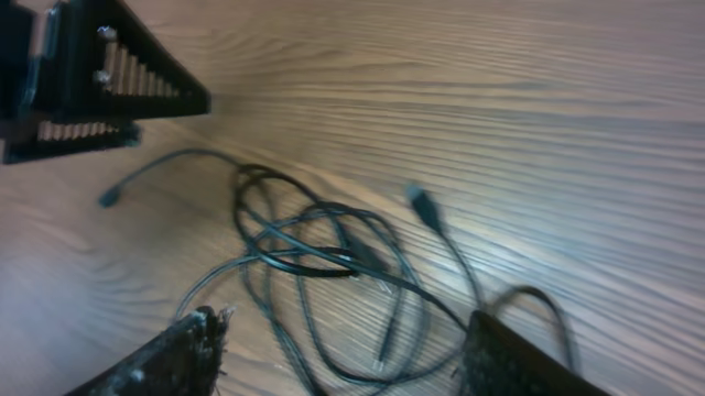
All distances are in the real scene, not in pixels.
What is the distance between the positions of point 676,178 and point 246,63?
38.4cm

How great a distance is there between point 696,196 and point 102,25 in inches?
13.41

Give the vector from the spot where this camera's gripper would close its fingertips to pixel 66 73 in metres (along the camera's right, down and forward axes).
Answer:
(-0.115, -0.085, 0.049)

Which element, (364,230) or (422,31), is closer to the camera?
(364,230)

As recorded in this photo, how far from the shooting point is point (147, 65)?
0.589 ft

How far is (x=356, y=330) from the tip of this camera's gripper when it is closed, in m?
0.187

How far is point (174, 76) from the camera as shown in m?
0.192

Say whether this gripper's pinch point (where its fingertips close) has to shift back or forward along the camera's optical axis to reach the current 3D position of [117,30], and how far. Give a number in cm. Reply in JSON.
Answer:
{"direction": "forward", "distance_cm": 6.9}

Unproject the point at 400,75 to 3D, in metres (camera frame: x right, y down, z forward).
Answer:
(0.045, -0.107, 0.316)

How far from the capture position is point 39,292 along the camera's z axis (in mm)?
406

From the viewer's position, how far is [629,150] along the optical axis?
239 mm

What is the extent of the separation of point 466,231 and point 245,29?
0.330m

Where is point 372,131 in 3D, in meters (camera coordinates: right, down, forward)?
(0.020, -0.056, 0.311)

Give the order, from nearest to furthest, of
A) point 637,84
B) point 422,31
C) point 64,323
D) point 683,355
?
1. point 683,355
2. point 637,84
3. point 422,31
4. point 64,323

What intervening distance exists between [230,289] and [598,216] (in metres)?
0.292

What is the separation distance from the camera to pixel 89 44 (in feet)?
0.498

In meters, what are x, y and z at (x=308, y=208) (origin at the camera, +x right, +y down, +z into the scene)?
(-0.035, 0.011, 0.312)

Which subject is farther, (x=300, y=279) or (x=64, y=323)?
(x=64, y=323)

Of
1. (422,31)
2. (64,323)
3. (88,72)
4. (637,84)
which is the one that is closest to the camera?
(88,72)

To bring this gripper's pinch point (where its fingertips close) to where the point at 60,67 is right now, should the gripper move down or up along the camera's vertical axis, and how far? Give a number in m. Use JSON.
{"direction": "up", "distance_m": 0.087}

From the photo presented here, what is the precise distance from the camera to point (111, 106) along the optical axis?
0.161 m

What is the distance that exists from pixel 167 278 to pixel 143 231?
0.065 metres

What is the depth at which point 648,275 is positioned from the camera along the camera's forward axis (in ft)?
0.714

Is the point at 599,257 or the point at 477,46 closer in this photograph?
the point at 599,257

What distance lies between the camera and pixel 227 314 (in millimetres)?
312

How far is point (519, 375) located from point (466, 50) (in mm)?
291

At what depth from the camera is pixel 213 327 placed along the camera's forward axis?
83 mm
